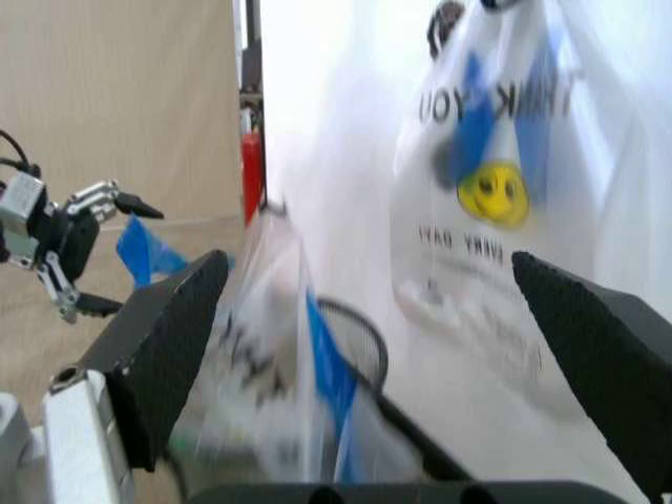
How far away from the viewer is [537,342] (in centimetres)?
39.9

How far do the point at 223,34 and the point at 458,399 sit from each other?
2190mm

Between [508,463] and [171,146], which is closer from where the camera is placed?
[508,463]

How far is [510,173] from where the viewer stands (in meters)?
0.405

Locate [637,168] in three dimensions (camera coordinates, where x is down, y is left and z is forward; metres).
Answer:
(-0.058, -0.280, 0.309)

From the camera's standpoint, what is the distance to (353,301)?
737mm

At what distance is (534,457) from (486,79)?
359 millimetres

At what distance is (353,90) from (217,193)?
75.44 inches

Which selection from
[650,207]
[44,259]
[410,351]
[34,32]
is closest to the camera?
[650,207]

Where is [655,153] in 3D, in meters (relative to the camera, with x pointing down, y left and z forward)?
(-0.066, -0.286, 0.299)

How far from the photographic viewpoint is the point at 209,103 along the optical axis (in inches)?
86.53

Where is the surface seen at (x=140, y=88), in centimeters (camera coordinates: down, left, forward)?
(-73.2, 114.2, 200.2)

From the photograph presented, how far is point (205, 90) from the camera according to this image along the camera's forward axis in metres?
2.168

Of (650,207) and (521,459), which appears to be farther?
(521,459)

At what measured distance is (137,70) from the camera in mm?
1972

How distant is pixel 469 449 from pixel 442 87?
15.74 inches

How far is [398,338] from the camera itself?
0.624 meters

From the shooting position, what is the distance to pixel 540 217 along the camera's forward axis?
15.15 inches

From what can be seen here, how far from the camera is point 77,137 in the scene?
191.7 cm

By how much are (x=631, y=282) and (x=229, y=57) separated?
229.6cm

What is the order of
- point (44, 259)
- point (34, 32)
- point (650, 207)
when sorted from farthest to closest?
point (34, 32)
point (44, 259)
point (650, 207)

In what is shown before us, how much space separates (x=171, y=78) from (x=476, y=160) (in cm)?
212.6

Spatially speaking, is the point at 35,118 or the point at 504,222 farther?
the point at 35,118
